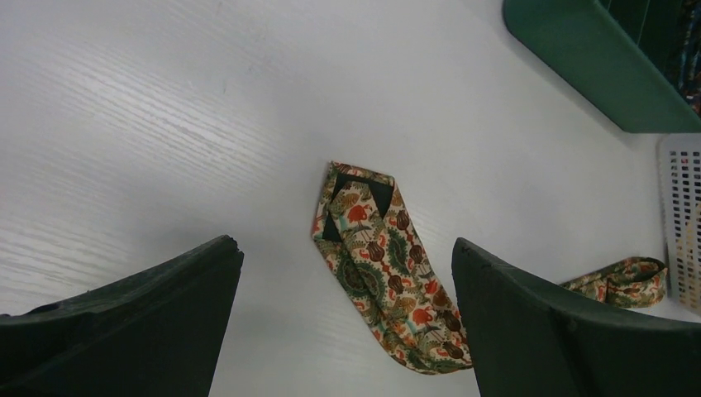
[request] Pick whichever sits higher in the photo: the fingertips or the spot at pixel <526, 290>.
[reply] the fingertips
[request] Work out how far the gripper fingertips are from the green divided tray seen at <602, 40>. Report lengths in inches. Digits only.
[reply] 12.1
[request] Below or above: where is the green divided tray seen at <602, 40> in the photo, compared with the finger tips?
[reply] above
